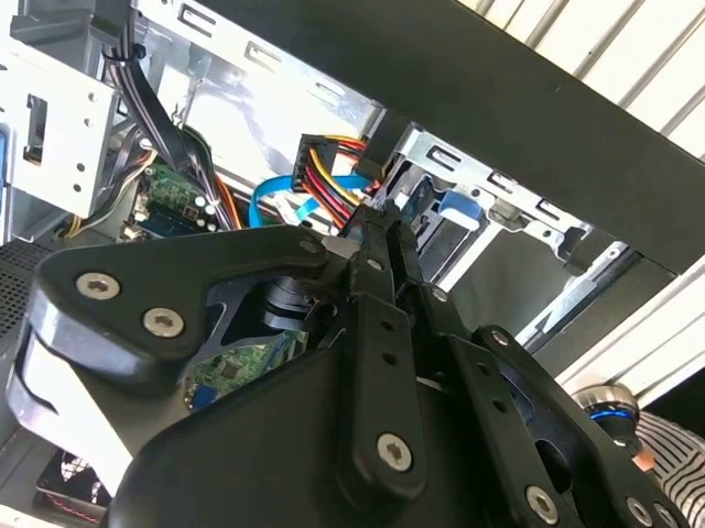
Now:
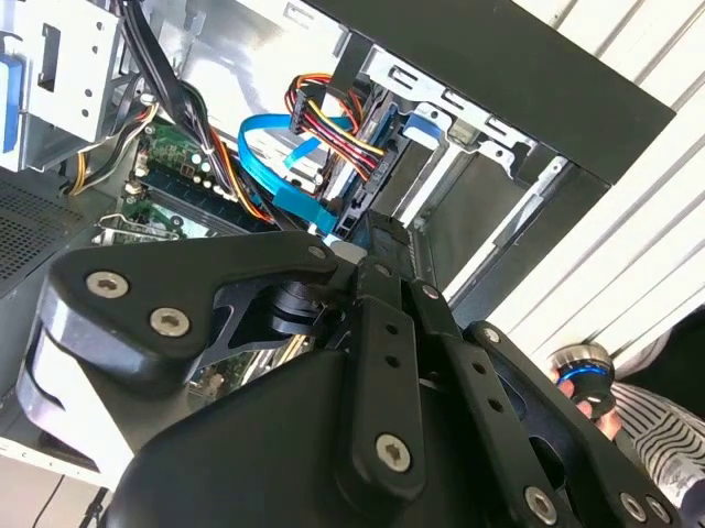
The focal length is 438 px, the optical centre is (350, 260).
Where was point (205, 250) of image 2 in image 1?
on the gripper
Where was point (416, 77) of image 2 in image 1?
[460, 158]
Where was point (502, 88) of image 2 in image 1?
[560, 173]
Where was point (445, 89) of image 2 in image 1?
[492, 172]
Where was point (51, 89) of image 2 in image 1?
[38, 161]
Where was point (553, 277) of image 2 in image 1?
hidden
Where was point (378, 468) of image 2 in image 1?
on the gripper
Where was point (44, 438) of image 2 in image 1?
[38, 499]
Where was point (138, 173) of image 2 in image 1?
[138, 217]
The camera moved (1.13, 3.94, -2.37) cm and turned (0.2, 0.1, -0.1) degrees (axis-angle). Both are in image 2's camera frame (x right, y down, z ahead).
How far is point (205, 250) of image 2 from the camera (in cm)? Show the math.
Match in image 1: it moves with the camera, so can't triangulate
Depth ≈ 9.5 cm
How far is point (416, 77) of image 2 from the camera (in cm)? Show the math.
Match in image 1: (460, 158)
Lens distortion: small
Corrected for the turn = (460, 158) rotated by (-0.2, -0.1, 0.1) degrees = (459, 160)
Parallax in y = 160 - 77 = 83 px
Pixels from centre = 160 - 260 = -100 px
Depth = (focal length * move down - pixels from centre * move ahead) / parallax = (438 * 3.94 - (-100) * (-2.37)) / 83 = (1725.72 - 237) / 83 = 1488.72 / 83 = 17.9 cm
